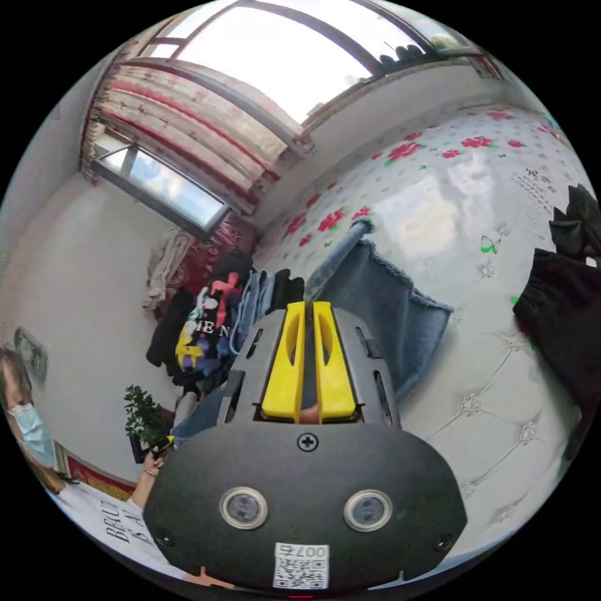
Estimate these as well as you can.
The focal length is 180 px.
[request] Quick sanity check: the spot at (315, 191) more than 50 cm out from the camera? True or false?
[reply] true
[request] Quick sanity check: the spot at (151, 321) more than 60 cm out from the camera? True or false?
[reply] true
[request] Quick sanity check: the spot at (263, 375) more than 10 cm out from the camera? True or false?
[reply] false
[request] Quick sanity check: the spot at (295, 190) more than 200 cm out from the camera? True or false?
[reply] false
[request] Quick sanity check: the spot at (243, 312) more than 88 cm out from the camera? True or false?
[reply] false
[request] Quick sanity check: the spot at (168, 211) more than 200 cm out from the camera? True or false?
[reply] false
